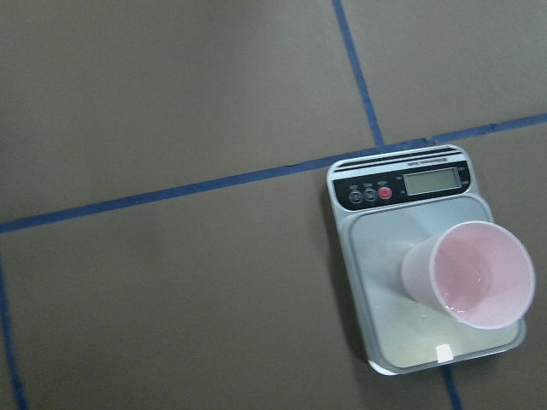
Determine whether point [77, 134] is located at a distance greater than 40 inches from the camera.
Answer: Nope.
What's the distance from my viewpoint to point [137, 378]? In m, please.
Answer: 0.403 meters.
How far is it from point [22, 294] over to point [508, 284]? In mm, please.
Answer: 487 millimeters.
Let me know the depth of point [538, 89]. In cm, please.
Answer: 44.9 centimeters.
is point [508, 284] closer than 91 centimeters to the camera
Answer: Yep.
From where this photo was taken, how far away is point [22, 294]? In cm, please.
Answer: 41.9 centimeters.
